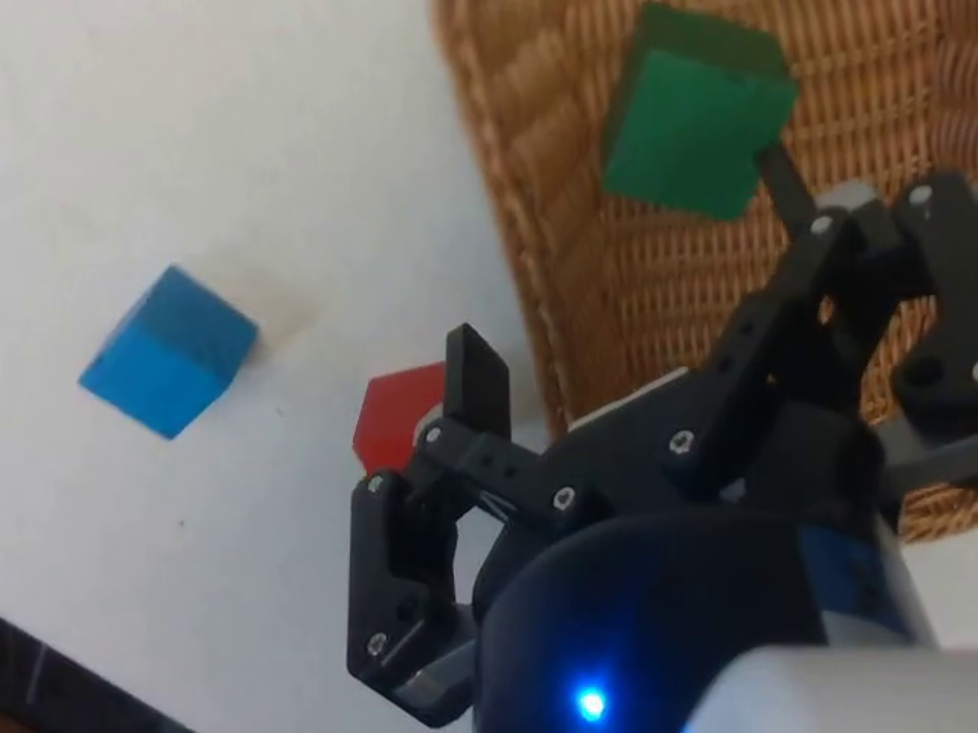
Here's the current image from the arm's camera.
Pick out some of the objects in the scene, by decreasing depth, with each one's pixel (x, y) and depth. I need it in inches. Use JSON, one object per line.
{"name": "red cube", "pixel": [396, 408], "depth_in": 17.3}
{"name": "blue cube", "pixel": [181, 345], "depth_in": 15.9}
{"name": "brown wicker basket", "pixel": [616, 295], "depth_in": 15.9}

